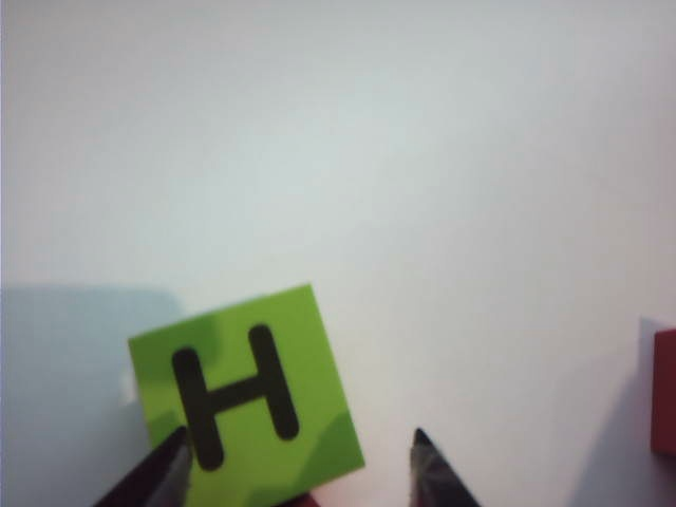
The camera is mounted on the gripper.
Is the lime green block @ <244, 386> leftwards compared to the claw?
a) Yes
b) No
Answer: a
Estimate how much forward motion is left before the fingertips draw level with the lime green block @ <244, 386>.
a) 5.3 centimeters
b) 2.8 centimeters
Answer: b
